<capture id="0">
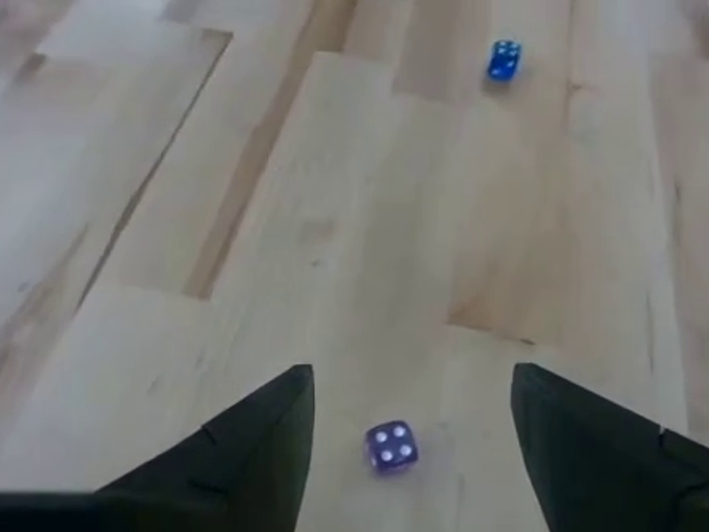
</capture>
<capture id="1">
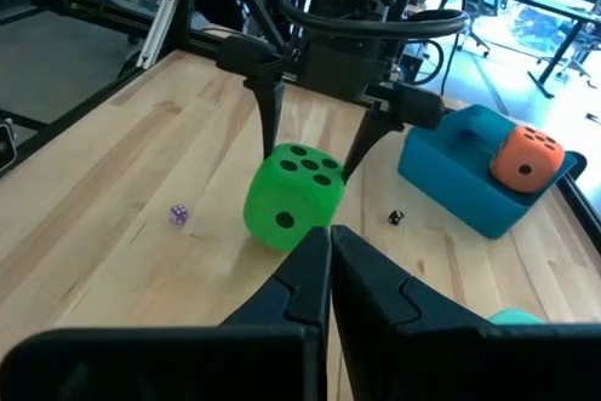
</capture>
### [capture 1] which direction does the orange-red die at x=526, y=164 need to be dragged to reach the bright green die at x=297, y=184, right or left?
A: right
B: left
B

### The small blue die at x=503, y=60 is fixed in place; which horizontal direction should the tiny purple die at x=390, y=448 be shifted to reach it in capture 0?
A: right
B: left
A

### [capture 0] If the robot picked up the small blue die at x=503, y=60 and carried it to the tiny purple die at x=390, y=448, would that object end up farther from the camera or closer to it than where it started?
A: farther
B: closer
B

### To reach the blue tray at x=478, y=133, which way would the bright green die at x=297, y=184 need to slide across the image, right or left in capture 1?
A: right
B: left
A

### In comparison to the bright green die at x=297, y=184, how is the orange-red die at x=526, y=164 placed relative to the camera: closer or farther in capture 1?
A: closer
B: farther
B

